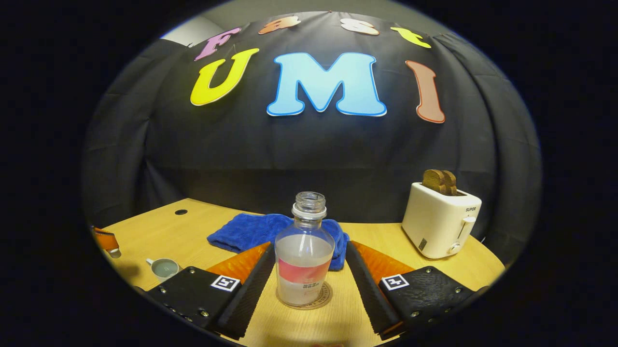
Relative to the camera, pixel (391, 178) sits at a depth of forty-three centimetres.
From the camera's viewpoint, the farther of pixel (198, 209) and pixel (421, 154) is pixel (198, 209).
In this image, the depth of pixel (279, 195) is roughly forty-nine centimetres.
Going straight from pixel (279, 195) to pixel (391, 178) covers thirty-six centimetres.
Of pixel (213, 270) and pixel (354, 161), the one farther from the camera is pixel (354, 161).
Pixel (291, 91) lies at roughly forty centimetres from the camera.
